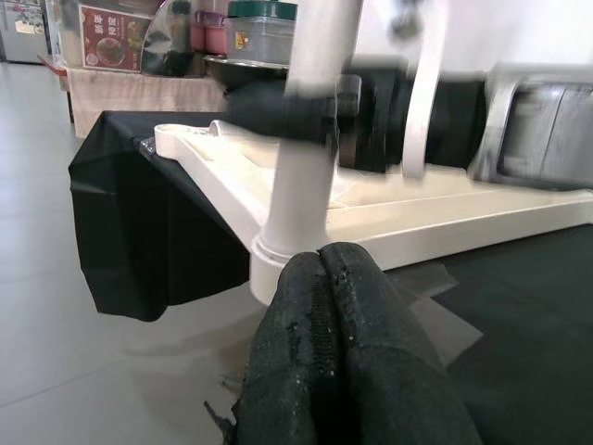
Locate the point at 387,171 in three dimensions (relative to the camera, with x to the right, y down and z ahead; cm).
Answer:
(4.6, -2.7, 19.7)

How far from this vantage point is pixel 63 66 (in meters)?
1.122

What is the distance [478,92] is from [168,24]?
1.336m

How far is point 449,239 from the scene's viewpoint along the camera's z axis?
0.312m

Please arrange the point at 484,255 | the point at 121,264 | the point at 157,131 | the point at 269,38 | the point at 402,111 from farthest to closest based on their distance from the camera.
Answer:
the point at 269,38
the point at 121,264
the point at 157,131
the point at 484,255
the point at 402,111

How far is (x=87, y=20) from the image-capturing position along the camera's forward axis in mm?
1107

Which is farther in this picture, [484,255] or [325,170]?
[484,255]

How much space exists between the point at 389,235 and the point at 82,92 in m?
1.201

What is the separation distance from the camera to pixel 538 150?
0.157 metres

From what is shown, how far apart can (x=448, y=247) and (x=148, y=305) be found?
2.457 ft

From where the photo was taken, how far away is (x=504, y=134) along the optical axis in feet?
0.530

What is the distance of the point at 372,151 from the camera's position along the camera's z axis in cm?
18.9

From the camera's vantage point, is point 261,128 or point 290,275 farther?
point 261,128

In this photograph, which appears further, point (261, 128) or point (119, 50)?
point (119, 50)

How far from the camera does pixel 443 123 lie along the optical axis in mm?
171

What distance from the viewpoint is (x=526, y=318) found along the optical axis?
0.886 feet

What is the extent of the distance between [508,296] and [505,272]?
39mm

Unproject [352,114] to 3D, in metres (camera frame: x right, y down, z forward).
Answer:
(0.025, -0.052, 0.180)

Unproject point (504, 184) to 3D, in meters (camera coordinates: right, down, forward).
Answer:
(0.094, -0.018, 0.172)

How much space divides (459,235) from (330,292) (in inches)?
10.89

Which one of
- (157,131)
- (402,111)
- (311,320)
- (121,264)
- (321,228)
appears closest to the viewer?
(311,320)

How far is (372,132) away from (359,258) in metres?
0.115

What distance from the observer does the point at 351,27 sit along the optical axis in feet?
0.608
